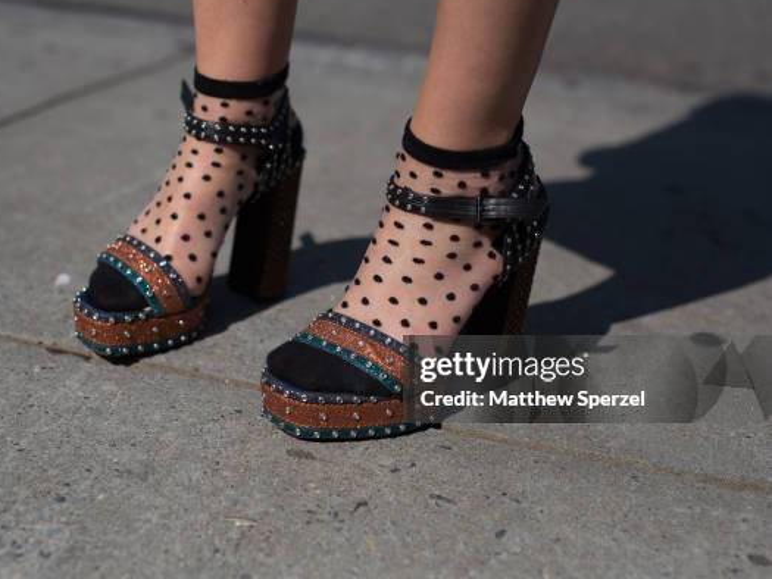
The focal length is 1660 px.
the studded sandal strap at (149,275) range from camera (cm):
109.2
